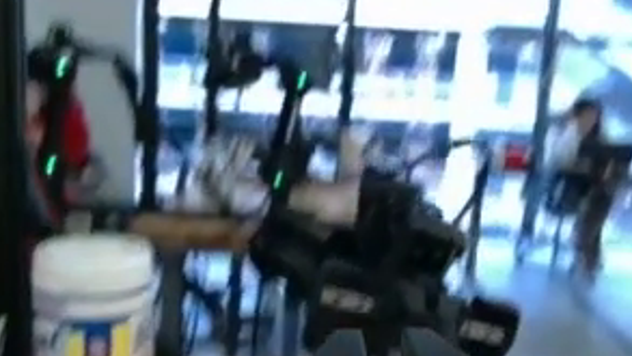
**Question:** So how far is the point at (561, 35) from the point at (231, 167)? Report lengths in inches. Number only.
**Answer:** 126.2

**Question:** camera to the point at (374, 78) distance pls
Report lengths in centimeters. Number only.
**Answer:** 472.9

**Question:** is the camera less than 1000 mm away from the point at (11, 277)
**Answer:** yes

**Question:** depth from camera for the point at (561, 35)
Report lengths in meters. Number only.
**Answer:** 4.596

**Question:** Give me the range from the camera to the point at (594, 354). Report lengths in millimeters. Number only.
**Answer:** 3084

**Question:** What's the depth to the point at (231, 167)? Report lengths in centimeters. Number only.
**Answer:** 213.0

